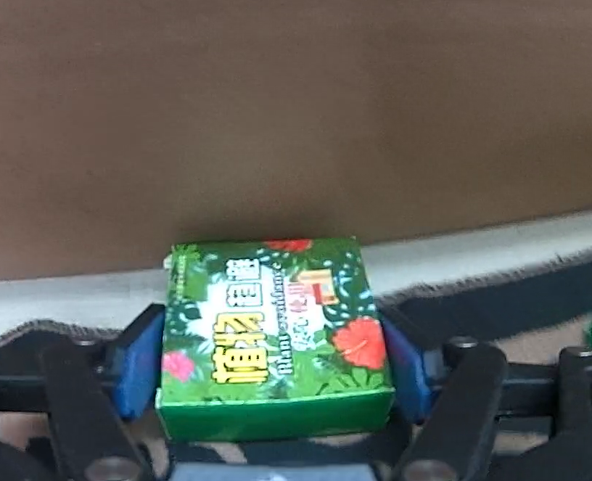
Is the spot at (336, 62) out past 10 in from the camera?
nope

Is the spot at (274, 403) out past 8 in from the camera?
nope

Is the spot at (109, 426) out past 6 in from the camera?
nope

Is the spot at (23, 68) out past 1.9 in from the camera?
yep

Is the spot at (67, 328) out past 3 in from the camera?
yep

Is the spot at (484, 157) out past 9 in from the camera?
nope

